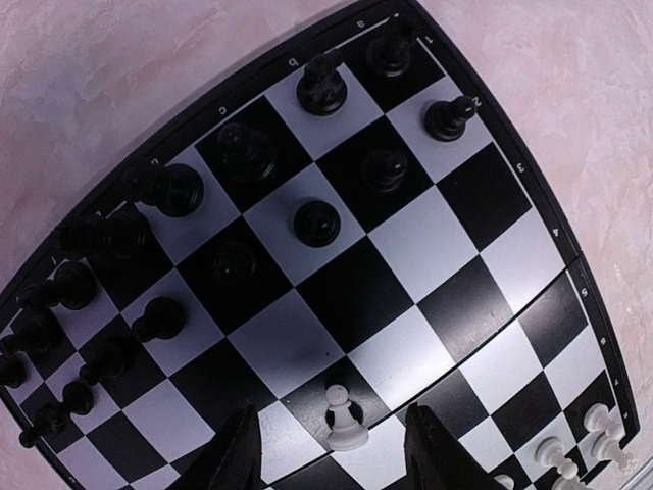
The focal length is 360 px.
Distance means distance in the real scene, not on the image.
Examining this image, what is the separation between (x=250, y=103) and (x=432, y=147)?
6.9cm

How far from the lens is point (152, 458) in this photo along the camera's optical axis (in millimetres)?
128

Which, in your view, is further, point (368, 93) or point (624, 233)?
point (624, 233)

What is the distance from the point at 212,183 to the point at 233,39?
0.227 ft

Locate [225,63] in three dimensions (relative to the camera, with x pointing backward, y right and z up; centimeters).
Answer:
(-13.7, -4.4, 7.8)

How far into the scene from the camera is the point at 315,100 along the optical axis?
11.3 cm

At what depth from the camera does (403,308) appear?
12.9 cm

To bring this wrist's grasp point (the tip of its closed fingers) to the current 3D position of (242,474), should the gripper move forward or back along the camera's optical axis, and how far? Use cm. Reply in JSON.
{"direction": "back", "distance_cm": 1.7}

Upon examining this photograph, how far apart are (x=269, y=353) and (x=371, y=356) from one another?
0.038 metres

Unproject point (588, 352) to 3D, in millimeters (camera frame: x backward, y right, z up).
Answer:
(-136, 124, -51)

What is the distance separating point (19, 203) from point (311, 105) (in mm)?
153

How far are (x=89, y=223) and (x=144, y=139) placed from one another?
0.198 feet

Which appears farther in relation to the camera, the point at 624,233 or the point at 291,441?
the point at 624,233

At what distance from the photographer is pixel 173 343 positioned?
125 mm

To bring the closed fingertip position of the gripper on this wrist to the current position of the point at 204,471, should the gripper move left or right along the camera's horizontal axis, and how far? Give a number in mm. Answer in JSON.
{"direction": "left", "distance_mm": 27}

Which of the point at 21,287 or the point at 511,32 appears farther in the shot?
the point at 511,32

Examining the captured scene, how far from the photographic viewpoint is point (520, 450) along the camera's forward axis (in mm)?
136

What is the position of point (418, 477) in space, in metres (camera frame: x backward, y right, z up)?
(-0.080, 0.024, -0.061)

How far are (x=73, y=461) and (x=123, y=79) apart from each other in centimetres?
18.8

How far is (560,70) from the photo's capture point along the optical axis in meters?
0.145

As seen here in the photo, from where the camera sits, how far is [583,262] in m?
0.134

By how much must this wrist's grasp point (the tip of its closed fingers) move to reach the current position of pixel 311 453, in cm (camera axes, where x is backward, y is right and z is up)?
(-3.6, -0.8, -3.4)

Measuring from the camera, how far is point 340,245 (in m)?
0.127

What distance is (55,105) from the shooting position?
13.3 cm

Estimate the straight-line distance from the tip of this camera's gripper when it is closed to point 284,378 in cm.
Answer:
3.8
